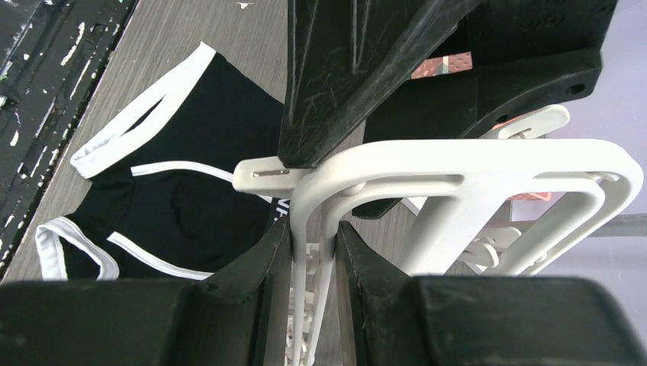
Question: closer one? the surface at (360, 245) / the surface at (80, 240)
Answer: The surface at (360, 245).

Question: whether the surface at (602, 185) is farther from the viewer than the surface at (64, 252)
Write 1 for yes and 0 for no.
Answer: 0

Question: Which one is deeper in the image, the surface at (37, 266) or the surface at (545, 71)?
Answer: The surface at (37, 266).

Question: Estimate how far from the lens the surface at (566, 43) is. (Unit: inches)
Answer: ~5.4 inches.

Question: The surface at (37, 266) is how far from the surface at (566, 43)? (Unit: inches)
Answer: ~15.3 inches.

